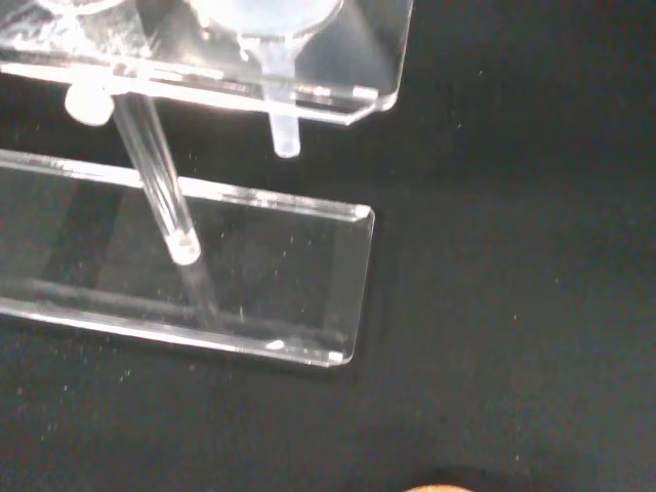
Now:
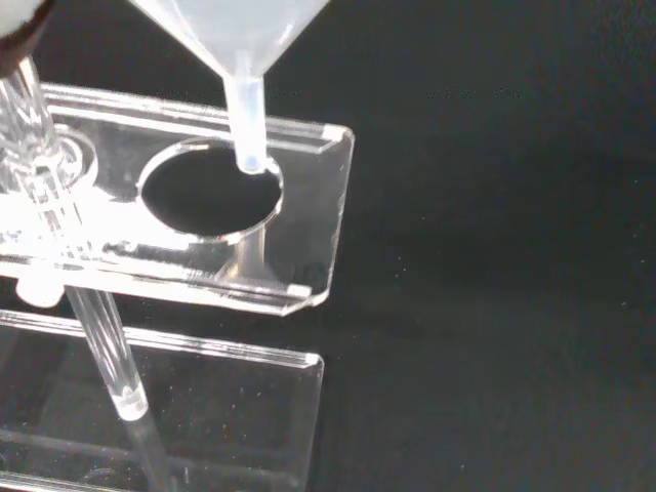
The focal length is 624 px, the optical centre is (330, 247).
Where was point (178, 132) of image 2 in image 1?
out of view
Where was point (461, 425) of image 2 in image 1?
[514, 278]
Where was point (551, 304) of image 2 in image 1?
[617, 161]
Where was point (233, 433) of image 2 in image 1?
[284, 280]
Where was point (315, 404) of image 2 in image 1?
[365, 255]
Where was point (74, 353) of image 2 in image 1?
[130, 202]
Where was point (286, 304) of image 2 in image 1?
[351, 110]
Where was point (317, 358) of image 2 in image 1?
[367, 210]
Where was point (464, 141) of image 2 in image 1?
out of view
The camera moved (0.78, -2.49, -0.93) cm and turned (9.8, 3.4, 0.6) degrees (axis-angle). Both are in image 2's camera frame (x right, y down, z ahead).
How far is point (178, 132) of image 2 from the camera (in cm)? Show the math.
In image 1: out of view, so can't triangulate
Depth by eye ≈ 21.1 cm
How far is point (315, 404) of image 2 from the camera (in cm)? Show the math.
In image 1: (365, 255)
Lens distortion: small
With the camera's turn undone = (365, 255) rotated by (-9.8, -3.4, -0.6) degrees = (329, 363)
Disparity in y = 363 - 404 = -41 px
Pixels from centre = 363 - 247 = 116 px
Depth = (focal length * move down - pixels from centre * move ahead) / disparity = (624 * (-2.49) - 116 * (-0.93)) / (-41) = (-1553.76 - (-107.88)) / (-41) = -1445.88 / (-41) = 35.3 cm
